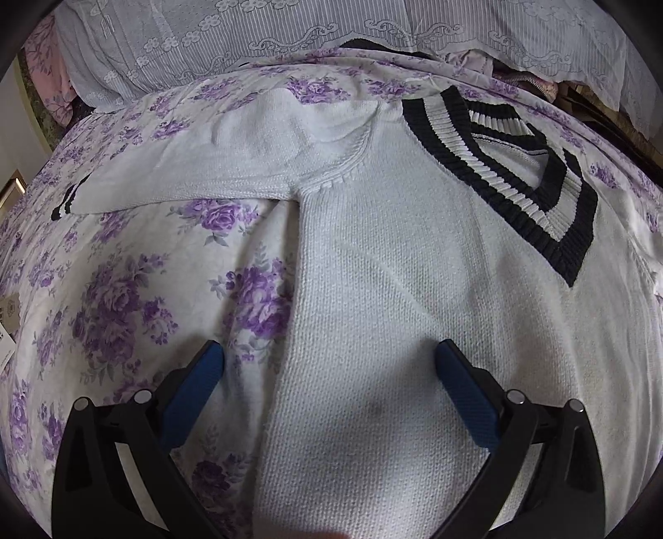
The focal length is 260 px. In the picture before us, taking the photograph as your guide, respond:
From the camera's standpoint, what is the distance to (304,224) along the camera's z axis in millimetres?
135

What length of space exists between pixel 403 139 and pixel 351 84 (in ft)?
0.43

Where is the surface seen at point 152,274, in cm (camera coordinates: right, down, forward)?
(-9.5, 0.1, 11.4)

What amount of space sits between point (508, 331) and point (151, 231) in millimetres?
205

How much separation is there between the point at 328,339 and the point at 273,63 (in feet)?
1.56

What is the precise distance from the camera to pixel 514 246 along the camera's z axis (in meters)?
0.12

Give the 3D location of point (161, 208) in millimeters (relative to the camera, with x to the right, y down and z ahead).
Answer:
(-114, -43, 142)

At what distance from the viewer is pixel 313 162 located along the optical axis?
164 millimetres

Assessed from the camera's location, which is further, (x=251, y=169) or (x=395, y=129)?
(x=395, y=129)

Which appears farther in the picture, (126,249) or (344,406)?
(126,249)

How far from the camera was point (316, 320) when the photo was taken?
106 mm

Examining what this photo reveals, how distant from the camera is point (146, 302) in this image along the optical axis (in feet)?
0.35

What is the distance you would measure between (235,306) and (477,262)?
0.416ft

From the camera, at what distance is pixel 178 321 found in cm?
10.8

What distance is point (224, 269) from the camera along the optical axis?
128 mm

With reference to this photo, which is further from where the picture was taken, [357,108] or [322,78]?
[322,78]

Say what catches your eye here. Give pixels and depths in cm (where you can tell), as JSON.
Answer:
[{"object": "paper tag", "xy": [6, 324]}, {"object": "floral bedspread", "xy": [104, 311]}, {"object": "striped cuff", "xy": [68, 199]}, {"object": "white knit sweater", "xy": [414, 290], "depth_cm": 11.3}]

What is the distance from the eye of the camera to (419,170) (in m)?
0.17
